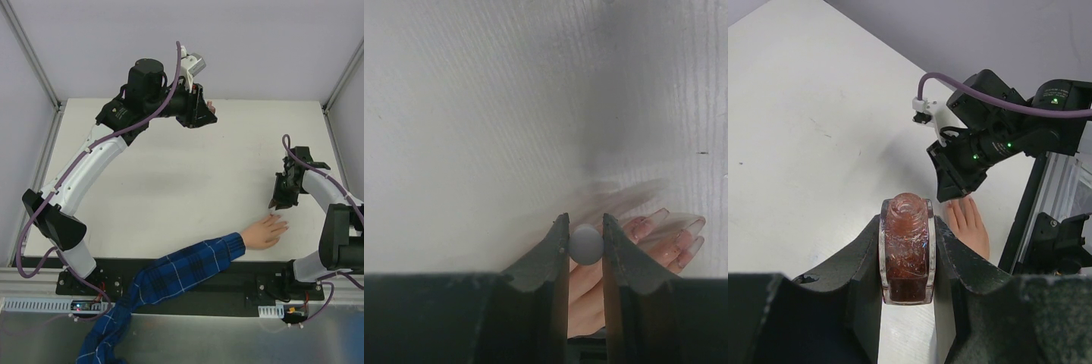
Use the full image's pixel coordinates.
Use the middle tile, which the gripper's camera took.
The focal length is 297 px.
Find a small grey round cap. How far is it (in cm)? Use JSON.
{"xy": [586, 243], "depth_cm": 12.4}
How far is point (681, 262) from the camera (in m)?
0.185
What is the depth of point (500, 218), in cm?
20.6
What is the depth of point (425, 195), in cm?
20.4
